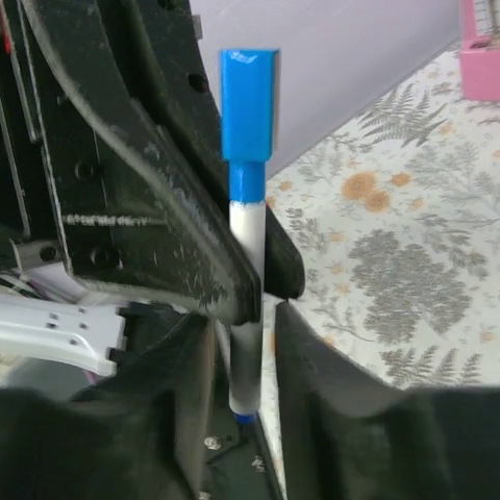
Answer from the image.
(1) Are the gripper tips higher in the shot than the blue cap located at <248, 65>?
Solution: No.
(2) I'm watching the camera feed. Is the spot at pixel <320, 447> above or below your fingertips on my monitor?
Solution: Below.
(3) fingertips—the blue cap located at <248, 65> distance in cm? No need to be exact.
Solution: 8 cm.
